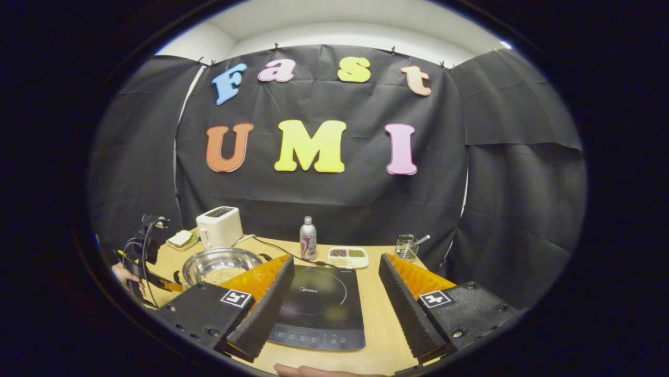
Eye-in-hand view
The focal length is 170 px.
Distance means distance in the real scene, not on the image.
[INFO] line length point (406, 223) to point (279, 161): 78.8 centimeters
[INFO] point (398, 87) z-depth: 77.8 centimeters
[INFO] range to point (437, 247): 85.8 centimeters
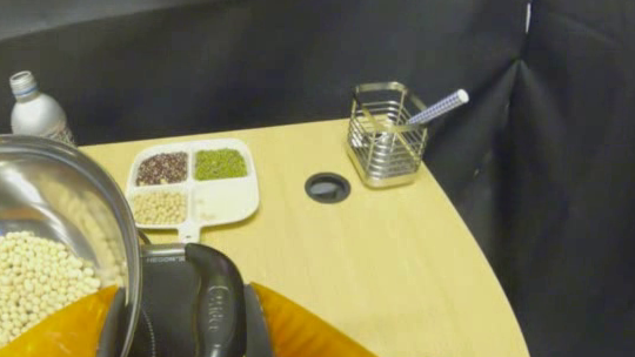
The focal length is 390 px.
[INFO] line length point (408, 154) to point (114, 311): 37.5 centimeters
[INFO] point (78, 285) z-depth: 16.5 centimeters
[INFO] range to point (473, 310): 32.5 centimeters
